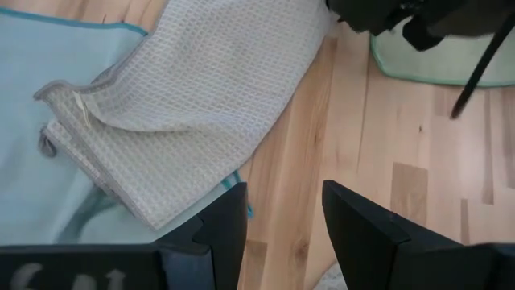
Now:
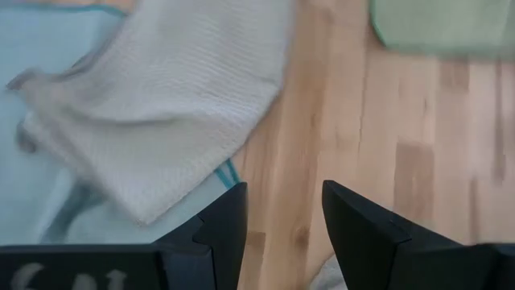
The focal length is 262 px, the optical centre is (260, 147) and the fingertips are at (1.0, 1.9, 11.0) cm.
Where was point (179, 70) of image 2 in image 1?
[195, 84]
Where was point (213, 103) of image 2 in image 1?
[225, 116]
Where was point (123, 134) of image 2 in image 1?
[139, 143]
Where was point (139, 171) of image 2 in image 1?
[152, 178]
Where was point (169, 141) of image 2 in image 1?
[182, 151]
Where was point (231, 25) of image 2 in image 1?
[243, 45]
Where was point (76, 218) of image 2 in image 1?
[89, 221]
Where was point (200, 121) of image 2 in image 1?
[212, 132]
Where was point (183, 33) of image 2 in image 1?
[199, 51]
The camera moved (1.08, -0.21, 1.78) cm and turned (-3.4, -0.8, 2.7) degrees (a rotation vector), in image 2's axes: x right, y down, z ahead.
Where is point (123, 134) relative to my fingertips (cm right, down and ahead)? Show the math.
In image 1: (139, 143)
Lens distortion: small
Without the rotation = (139, 143) rotated by (3.4, 0.8, -2.7) degrees = (143, 133)
Disparity in x = 143 - 123 = 20 px
Pixels from centre = 143 - 260 = -117 px
Depth = (focal length · move right - pixels from centre · move ahead) / disparity = (262 · 1.08 - (-117) · 1.78) / 20 = (282.96 - (-208.26)) / 20 = 491.22 / 20 = 24.6 cm
Right of the camera = (x - centre x) · depth / focal length = (123 - 260) · 24.6 / 262 = -12.9 cm
Down from the camera = (y - centre y) · depth / focal length = (134 - 147) · 24.6 / 262 = -1.2 cm
From the fingertips = (right, down, depth) - fingertips = (-12.9, -1.2, 24.6) - (1.0, 1.9, 11.0) = (-13.9, -3.1, 13.6) cm
If I closed now, would that point be between the fingertips? no
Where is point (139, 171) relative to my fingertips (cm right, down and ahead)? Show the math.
In image 1: (152, 178)
Lens distortion: small
Without the rotation = (152, 178) rotated by (3.4, 0.8, -2.7) degrees = (158, 167)
Disparity in x = 158 - 139 = 19 px
Pixels from centre = 158 - 260 = -102 px
Depth = (focal length · move right - pixels from centre · move ahead) / disparity = (262 · 1.08 - (-102) · 1.78) / 19 = (282.96 - (-181.56)) / 19 = 464.52 / 19 = 24.4 cm
Right of the camera = (x - centre x) · depth / focal length = (139 - 260) · 24.4 / 262 = -11.3 cm
Down from the camera = (y - centre y) · depth / focal length = (171 - 147) · 24.4 / 262 = 2.2 cm
From the fingertips = (right, down, depth) - fingertips = (-11.3, 2.2, 24.4) - (1.0, 1.9, 11.0) = (-12.3, 0.3, 13.4) cm
If I closed now, would that point be between the fingertips? no
